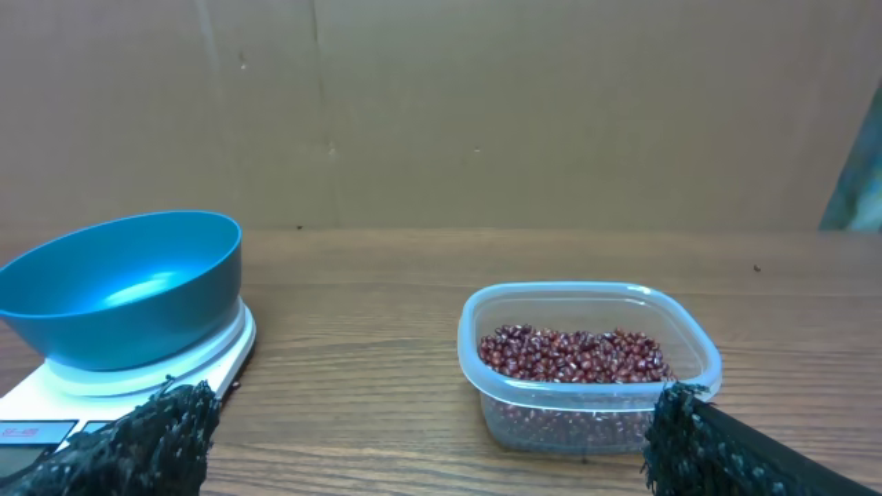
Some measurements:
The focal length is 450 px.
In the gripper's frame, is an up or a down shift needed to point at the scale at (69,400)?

down

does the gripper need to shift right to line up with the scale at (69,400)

no

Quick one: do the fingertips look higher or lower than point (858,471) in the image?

higher

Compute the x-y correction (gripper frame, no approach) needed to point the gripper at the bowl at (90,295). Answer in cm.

30.3 to the left / 12.8 down

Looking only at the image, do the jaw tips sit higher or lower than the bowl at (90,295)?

lower

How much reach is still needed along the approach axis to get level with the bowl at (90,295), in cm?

25.8

